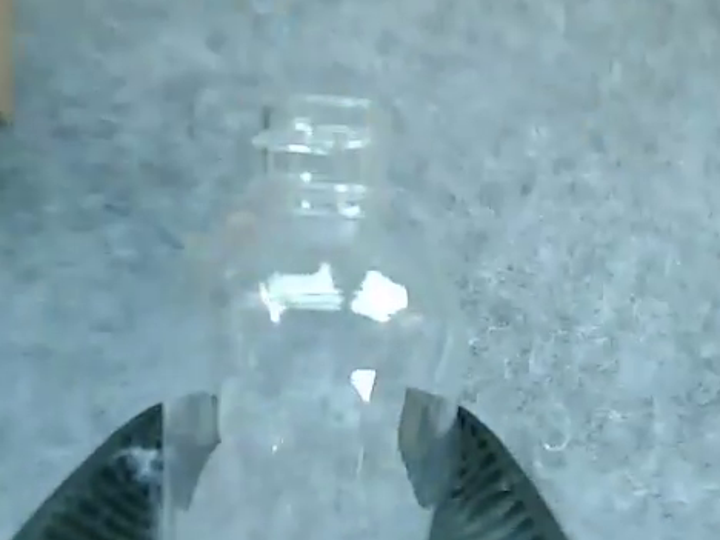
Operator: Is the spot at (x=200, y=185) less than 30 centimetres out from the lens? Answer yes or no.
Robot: Yes
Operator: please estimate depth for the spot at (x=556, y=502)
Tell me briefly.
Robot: The range from the camera to the spot at (x=556, y=502) is 21.3 centimetres.
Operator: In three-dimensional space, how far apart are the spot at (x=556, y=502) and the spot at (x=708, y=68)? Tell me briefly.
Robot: Going straight from the spot at (x=556, y=502) to the spot at (x=708, y=68) covers 15.0 centimetres.
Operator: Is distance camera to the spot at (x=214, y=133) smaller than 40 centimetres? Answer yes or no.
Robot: Yes
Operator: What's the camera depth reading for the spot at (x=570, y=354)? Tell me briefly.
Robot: The spot at (x=570, y=354) lies at roughly 21.5 centimetres from the camera.
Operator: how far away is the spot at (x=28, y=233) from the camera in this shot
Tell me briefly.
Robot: The spot at (x=28, y=233) is at a depth of 18.0 centimetres.
